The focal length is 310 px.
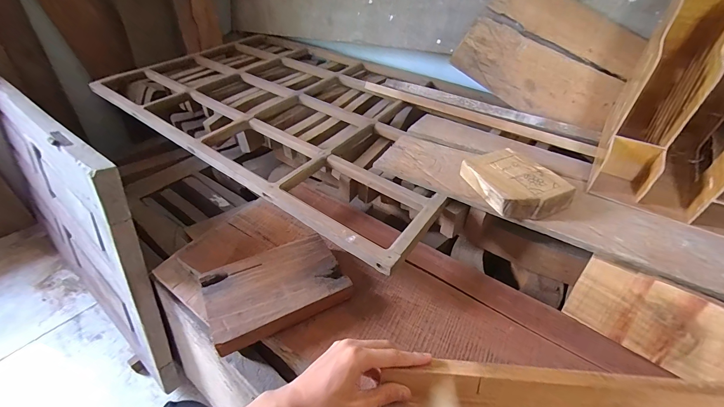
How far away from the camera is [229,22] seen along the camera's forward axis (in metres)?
1.403

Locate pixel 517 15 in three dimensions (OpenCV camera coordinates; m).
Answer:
(0.391, -0.474, 0.783)

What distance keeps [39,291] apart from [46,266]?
3.68 inches

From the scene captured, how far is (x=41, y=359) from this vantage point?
875 mm

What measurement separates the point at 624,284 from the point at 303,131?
2.468 feet

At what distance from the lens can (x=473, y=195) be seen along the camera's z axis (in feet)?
1.982

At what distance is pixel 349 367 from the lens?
0.325 m

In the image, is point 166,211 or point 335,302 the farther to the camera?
point 166,211

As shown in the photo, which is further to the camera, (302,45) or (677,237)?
(302,45)

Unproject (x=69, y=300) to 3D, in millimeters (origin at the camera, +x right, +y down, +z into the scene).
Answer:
(-971, 324, 1033)

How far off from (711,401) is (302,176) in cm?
66.5

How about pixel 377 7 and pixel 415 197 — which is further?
pixel 377 7

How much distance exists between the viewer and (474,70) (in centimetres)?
85.5

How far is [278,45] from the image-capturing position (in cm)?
128.1

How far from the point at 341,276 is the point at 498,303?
28.1 cm

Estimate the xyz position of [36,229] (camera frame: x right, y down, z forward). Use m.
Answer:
(-1.319, 0.106, 1.261)

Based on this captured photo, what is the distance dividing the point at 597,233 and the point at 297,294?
512 millimetres

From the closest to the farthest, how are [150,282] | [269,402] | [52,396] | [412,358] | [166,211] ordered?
[269,402] < [412,358] < [150,282] < [52,396] < [166,211]

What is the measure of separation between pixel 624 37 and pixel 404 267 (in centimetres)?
69.5

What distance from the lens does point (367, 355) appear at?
336 mm

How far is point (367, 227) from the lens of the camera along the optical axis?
69.8 centimetres

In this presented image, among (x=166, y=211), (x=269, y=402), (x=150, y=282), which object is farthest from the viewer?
(x=166, y=211)

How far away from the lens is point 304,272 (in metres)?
0.543
